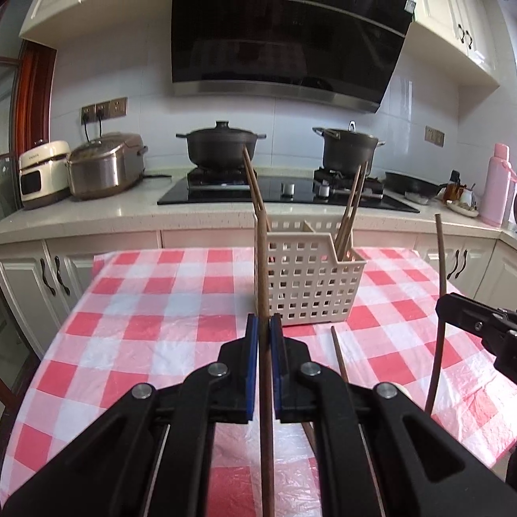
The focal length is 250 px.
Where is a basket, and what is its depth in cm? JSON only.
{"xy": [312, 288], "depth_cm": 31.9}
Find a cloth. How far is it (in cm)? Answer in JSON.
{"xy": [156, 315], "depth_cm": 35.4}
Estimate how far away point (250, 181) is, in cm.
33.3
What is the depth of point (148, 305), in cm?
37.3
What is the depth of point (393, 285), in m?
0.462
